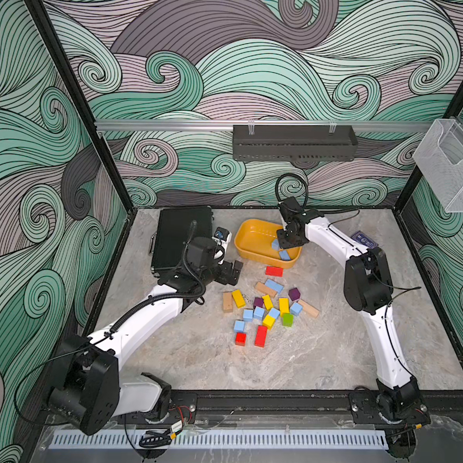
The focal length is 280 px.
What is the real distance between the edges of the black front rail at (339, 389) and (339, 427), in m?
0.09
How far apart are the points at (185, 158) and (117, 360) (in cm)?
81.6
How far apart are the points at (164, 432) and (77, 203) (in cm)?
71.9
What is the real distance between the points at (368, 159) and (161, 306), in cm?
94.2
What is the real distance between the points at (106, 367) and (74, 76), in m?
0.87
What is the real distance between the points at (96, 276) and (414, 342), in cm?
108.7
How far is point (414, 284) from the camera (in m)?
1.00
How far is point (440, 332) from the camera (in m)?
0.89
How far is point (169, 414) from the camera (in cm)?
73.3
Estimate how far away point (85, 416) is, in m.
0.41
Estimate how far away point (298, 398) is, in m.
0.77
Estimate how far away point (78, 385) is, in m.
0.43
